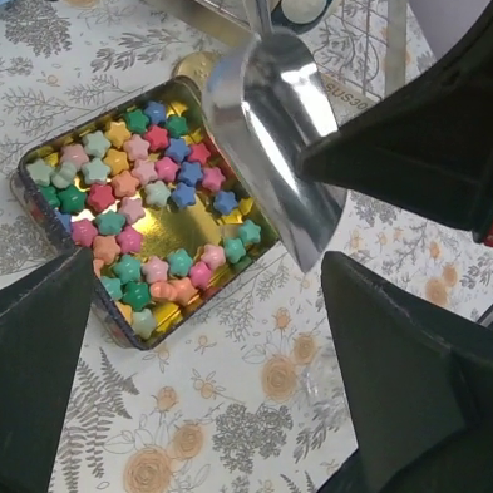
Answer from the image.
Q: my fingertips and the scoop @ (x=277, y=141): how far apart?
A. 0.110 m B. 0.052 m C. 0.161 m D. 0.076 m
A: D.
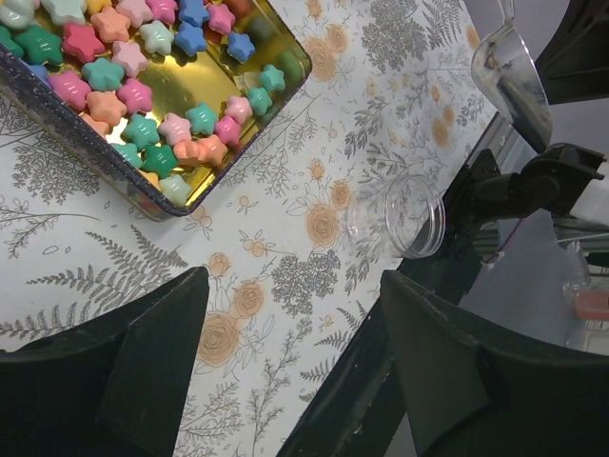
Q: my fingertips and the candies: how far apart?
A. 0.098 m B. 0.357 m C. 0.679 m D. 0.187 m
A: D.
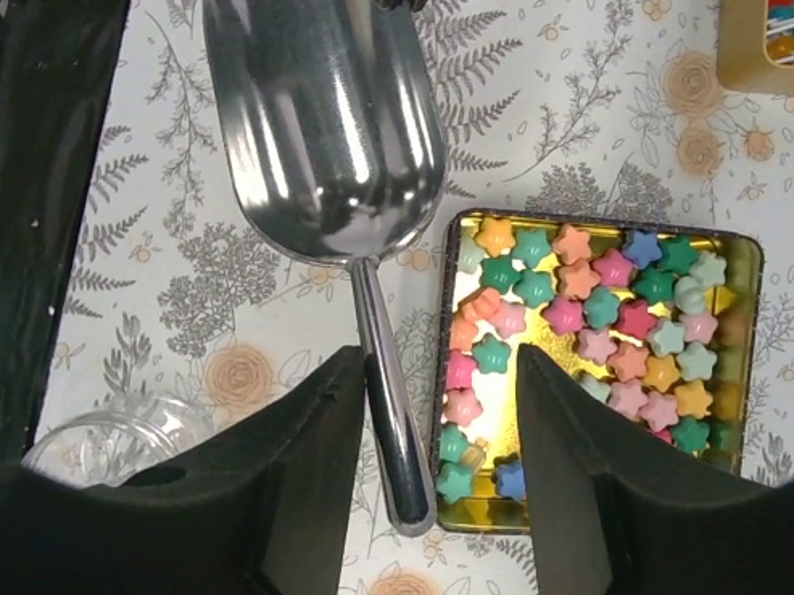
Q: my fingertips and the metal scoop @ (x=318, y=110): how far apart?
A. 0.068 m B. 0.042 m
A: A.
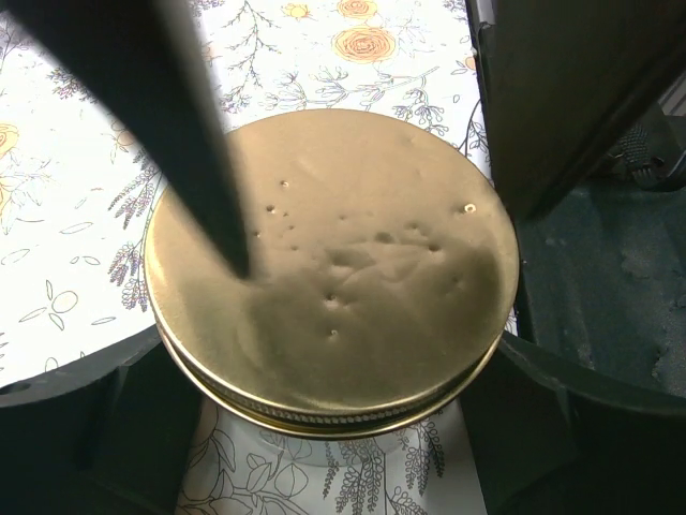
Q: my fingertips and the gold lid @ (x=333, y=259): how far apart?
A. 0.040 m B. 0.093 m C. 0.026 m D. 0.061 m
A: D.
